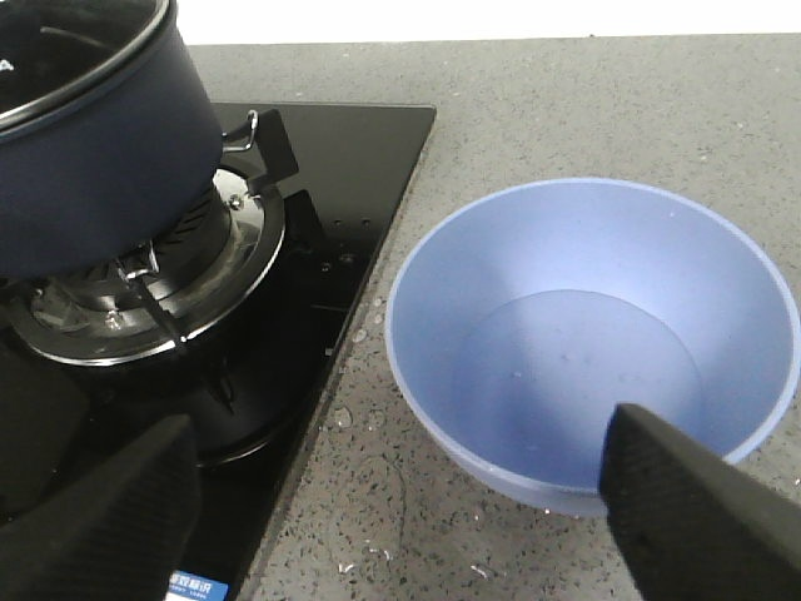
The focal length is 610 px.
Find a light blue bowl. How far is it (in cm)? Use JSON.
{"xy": [560, 301], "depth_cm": 30.6}
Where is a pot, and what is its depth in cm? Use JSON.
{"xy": [113, 137], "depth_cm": 26.0}
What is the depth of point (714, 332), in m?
0.255
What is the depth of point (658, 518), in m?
0.095
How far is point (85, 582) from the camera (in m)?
0.076
